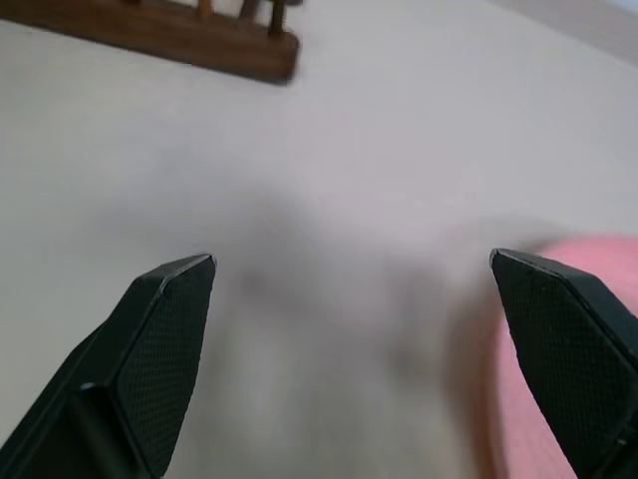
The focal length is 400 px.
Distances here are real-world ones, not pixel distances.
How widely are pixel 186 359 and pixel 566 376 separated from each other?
7.3cm

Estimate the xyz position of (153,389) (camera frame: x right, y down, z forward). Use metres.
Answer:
(-0.027, 0.025, 0.066)

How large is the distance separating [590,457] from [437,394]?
0.237 feet

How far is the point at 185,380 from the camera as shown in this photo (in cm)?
8.1

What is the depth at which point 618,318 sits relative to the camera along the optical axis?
64 millimetres

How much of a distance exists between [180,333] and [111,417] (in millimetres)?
22

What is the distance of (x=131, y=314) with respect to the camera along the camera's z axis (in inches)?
2.61

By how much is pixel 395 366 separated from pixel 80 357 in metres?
0.105

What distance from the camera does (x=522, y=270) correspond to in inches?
3.42

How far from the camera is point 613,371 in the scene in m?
0.061

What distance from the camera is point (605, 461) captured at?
0.204ft

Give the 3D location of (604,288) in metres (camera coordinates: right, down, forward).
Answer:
(0.052, 0.009, 0.069)

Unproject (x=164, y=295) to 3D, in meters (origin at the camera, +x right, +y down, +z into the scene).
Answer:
(-0.027, 0.010, 0.072)

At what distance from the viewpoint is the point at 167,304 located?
0.073 m

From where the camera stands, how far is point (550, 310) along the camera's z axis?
7.6 centimetres

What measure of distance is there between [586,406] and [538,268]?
27 millimetres

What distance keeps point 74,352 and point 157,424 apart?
19 millimetres

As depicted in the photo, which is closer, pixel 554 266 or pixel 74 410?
pixel 74 410

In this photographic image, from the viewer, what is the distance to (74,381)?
56 millimetres
